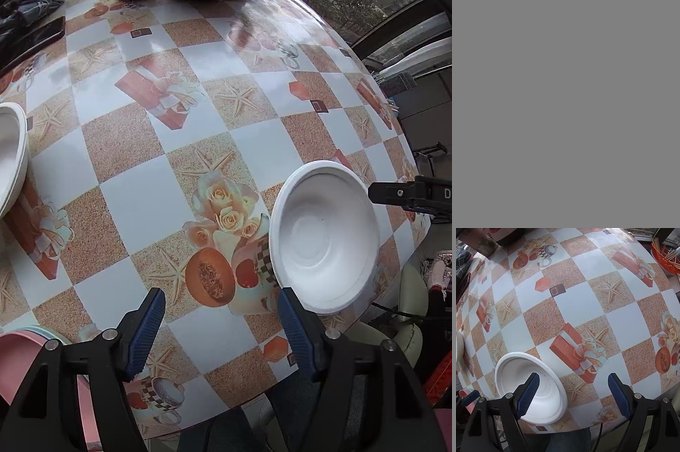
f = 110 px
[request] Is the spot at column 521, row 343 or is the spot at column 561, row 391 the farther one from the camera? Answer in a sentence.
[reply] Between the spot at column 521, row 343 and the spot at column 561, row 391, the object deeper in the scene is the spot at column 521, row 343.
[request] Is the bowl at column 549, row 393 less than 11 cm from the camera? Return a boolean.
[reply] False
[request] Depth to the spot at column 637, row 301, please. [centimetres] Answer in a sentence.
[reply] Seen from the camera, the spot at column 637, row 301 lies at a depth of 15.7 cm.
